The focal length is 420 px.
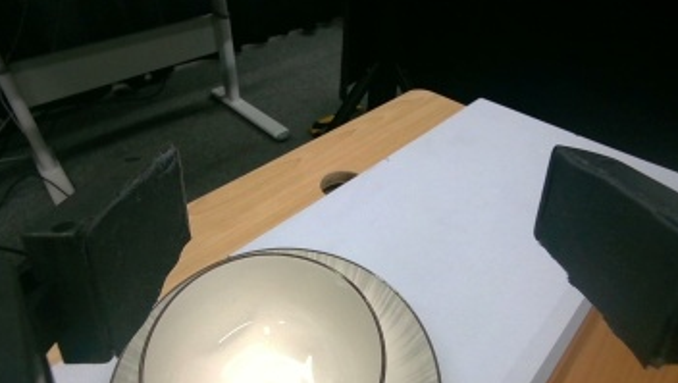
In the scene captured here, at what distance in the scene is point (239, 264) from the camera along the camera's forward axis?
9.44 inches

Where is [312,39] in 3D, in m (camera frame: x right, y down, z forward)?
(-0.160, -0.932, 2.547)

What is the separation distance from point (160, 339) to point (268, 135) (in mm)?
1571

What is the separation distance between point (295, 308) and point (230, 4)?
2232 millimetres

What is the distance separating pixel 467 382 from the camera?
0.865ft

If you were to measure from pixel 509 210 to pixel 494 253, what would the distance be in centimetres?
6.0

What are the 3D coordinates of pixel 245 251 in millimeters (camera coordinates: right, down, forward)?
(-77, 49, 344)

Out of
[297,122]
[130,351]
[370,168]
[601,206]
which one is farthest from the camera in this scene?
[297,122]

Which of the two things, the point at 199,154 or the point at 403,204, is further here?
the point at 199,154

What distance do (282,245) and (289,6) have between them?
7.650ft

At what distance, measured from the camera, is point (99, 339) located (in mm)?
66

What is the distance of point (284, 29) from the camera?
2445 mm

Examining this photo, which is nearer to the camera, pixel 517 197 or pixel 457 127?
pixel 517 197

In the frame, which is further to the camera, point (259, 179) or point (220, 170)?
point (220, 170)

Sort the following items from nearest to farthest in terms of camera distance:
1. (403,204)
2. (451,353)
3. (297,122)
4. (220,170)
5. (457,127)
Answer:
1. (451,353)
2. (403,204)
3. (457,127)
4. (220,170)
5. (297,122)

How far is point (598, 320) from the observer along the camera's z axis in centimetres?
29.4

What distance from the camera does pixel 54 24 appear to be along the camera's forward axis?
1.58 m

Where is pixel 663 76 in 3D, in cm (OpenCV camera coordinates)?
(56.4, -20.1, 72.6)

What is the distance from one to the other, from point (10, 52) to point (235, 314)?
1.84 meters

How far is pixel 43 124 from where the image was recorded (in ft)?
5.82

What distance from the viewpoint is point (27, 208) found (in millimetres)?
1363

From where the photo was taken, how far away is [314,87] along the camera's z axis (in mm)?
2049

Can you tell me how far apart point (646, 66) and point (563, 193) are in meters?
0.84
